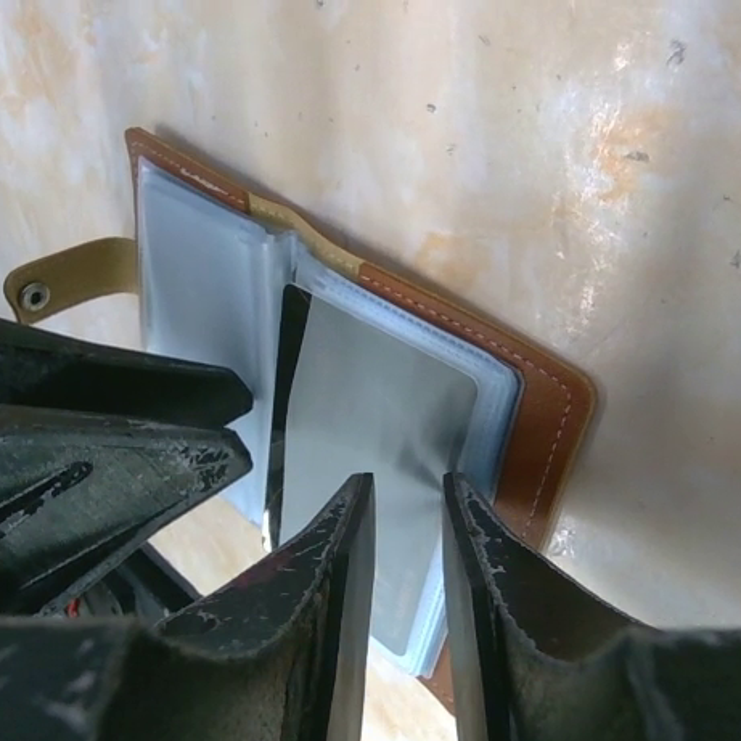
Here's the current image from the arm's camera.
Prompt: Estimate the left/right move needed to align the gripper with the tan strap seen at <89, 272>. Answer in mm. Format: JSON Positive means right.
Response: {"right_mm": -97}

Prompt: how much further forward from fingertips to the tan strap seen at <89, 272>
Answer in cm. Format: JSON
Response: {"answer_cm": 8.1}

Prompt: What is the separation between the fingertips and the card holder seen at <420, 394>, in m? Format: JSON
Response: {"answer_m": 0.020}

